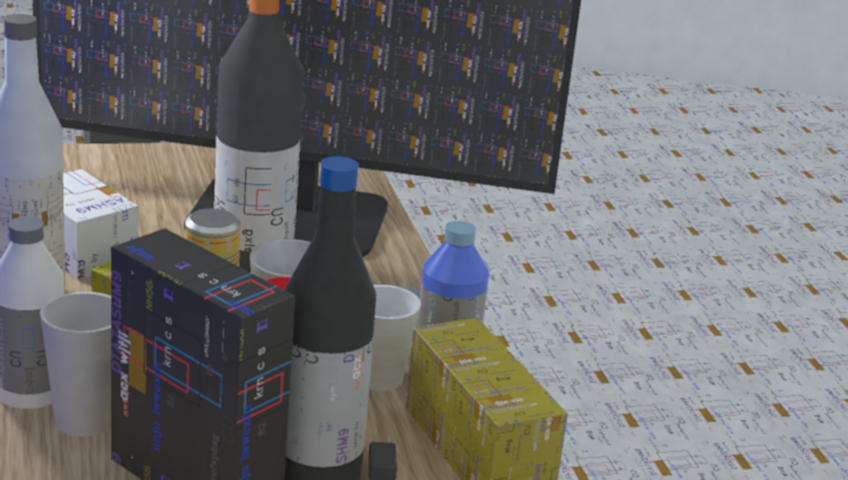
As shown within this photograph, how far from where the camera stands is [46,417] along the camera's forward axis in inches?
54.16

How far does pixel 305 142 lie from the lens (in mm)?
1751

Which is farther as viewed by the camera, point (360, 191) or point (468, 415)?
point (360, 191)

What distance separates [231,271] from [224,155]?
1.308 feet

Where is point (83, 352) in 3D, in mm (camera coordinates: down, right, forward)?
(97, -294, 1306)

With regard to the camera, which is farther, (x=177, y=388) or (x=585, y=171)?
(x=585, y=171)

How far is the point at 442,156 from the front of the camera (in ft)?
5.693

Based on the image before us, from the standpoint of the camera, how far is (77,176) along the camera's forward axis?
1.687 m

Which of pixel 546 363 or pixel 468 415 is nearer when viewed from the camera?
pixel 468 415

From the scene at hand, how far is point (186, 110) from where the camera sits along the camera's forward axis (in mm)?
1754

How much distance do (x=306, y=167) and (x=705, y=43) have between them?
10.909ft

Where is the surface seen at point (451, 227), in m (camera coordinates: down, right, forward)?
(-0.012, 0.027, 1.463)

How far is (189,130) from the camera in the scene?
176.5 centimetres

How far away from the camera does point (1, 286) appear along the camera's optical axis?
1337 mm

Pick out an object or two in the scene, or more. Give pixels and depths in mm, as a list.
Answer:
- box (197, 364): 1200 mm
- monitor (359, 84): 1712 mm

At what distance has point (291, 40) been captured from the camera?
1.701 metres

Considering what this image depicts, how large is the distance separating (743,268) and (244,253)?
2291 mm

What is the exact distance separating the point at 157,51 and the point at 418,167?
1.070 feet
